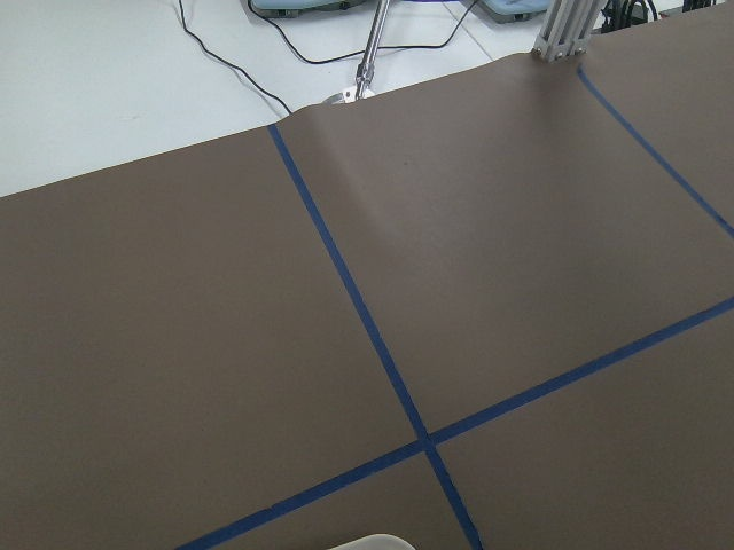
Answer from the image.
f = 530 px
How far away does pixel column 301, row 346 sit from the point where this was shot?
approximately 477 mm
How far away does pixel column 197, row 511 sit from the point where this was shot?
approximately 404 mm
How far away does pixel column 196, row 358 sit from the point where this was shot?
approximately 469 mm
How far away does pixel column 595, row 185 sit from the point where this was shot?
approximately 591 mm
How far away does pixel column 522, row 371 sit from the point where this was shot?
approximately 472 mm
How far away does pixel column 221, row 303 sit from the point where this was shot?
approximately 497 mm
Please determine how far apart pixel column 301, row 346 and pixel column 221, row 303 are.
approximately 88 mm
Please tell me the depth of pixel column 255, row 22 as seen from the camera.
approximately 897 mm
